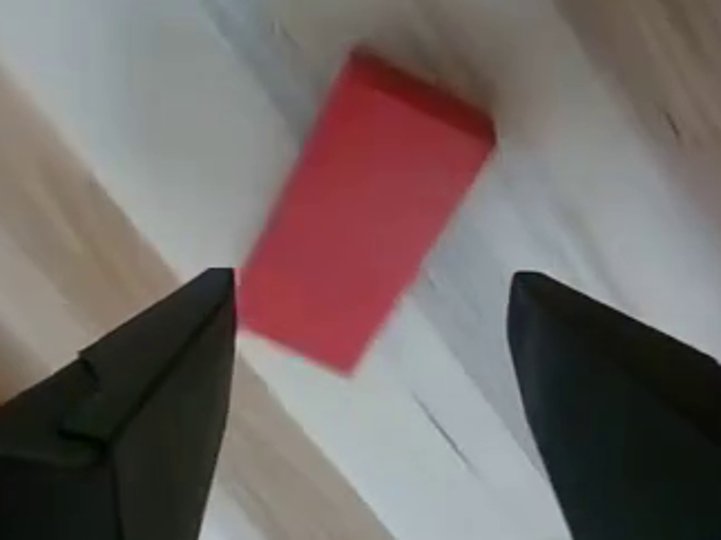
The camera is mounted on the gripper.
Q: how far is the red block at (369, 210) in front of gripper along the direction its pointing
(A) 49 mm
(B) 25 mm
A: (B) 25 mm
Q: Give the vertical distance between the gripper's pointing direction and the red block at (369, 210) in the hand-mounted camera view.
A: up by 4 mm
